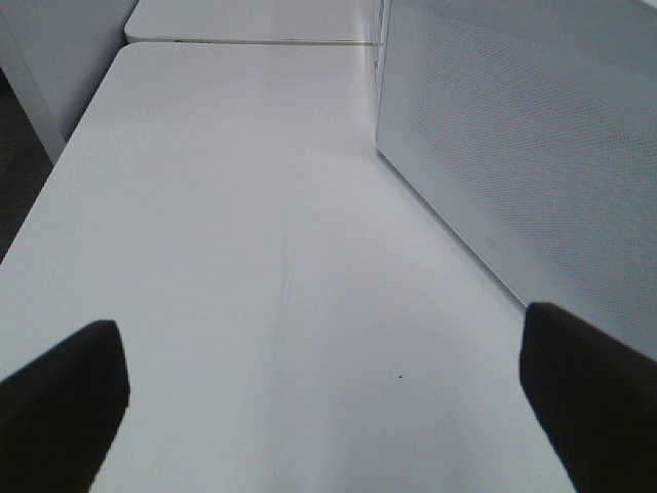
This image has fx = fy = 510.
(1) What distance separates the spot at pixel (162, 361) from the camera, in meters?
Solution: 0.375
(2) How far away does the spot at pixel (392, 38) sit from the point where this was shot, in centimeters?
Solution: 42.9
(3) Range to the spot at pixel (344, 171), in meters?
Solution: 0.511
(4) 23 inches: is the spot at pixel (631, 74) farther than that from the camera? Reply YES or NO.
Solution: NO
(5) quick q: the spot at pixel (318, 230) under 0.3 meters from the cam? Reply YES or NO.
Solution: NO
